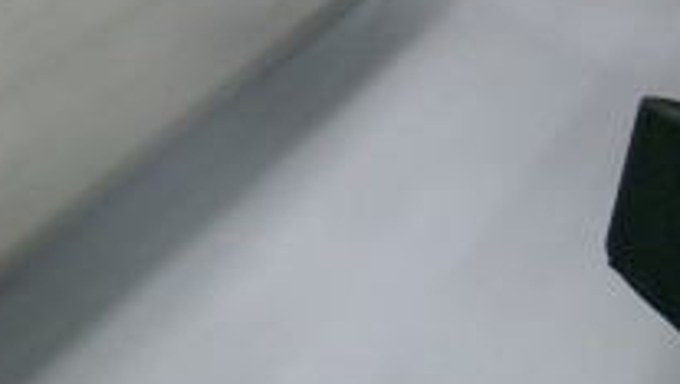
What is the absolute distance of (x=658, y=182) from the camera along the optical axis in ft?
0.30

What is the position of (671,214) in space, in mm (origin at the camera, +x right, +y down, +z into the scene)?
(38, 2, 90)

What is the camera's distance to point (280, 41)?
0.34 metres

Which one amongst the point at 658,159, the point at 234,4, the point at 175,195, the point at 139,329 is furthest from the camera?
the point at 234,4

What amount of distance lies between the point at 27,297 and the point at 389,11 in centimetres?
23.8

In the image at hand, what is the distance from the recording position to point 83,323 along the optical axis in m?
0.25

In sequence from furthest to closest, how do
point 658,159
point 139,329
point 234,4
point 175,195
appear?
point 234,4 > point 175,195 > point 139,329 > point 658,159

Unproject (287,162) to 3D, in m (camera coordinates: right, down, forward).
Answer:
(-0.024, -0.013, 0.311)

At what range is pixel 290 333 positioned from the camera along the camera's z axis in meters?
0.26

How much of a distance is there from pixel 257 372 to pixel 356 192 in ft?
0.30

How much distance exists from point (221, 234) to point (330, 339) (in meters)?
0.06

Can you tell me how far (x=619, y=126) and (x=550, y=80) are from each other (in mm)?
39

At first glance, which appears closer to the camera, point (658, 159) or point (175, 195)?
point (658, 159)

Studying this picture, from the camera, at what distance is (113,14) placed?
1.098 ft

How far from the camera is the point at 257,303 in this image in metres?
0.27

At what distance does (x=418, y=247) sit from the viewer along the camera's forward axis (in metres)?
0.29

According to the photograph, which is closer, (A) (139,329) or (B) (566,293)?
(A) (139,329)

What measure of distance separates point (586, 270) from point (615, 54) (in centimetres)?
14.3

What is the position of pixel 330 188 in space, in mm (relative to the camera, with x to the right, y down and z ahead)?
(-5, -2, 305)

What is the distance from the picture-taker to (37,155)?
10.82 inches

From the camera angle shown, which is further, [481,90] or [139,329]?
[481,90]

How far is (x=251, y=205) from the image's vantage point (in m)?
0.29

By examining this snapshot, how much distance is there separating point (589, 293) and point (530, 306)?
2.5 cm
